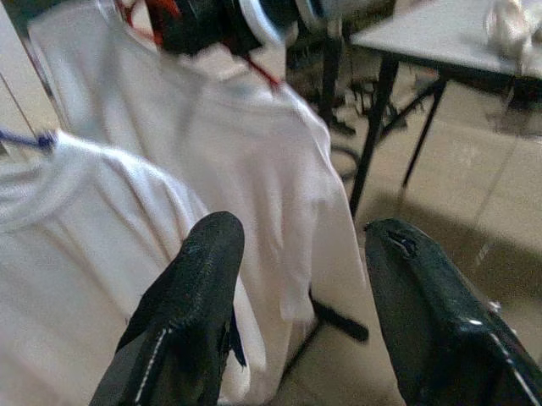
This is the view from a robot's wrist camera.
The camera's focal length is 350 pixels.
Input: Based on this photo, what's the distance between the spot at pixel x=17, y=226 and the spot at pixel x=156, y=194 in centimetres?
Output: 9.5 cm
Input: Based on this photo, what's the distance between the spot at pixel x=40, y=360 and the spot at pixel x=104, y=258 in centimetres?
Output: 13.5 cm
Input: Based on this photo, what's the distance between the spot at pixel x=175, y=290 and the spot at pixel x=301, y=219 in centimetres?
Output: 30.4 cm
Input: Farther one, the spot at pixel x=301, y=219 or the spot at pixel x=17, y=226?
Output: the spot at pixel x=301, y=219
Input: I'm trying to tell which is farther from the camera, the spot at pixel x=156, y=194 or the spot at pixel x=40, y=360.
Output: the spot at pixel x=40, y=360
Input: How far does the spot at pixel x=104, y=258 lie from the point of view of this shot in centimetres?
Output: 26.4 cm
